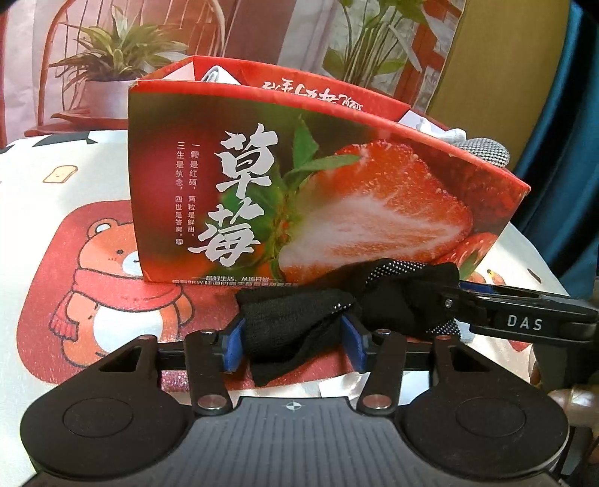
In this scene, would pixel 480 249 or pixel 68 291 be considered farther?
pixel 480 249

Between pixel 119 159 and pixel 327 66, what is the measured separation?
0.46 m

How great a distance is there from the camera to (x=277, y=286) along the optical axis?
192mm

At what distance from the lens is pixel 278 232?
0.17 metres

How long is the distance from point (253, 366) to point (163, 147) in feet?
0.40

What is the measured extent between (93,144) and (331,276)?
1.240ft

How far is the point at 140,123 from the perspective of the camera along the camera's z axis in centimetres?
10.4

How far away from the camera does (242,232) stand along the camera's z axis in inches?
6.26

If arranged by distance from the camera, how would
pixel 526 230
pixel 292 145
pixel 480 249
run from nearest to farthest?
pixel 292 145 < pixel 480 249 < pixel 526 230

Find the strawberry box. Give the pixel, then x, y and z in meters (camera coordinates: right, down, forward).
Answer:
(300, 195), at (0.003, -0.031, 0.150)

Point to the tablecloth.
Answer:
(34, 210)

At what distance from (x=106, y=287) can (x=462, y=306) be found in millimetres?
235

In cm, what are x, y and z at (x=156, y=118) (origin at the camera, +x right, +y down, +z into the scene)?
(-6.2, -6.1, 10.5)

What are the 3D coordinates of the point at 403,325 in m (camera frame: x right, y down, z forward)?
(0.075, 0.049, 0.178)

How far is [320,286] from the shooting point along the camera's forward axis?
0.20 m

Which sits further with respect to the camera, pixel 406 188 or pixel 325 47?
pixel 325 47

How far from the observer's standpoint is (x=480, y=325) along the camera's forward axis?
13.9 centimetres

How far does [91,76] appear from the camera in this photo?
37.1 cm

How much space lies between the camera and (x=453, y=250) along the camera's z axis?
0.22m
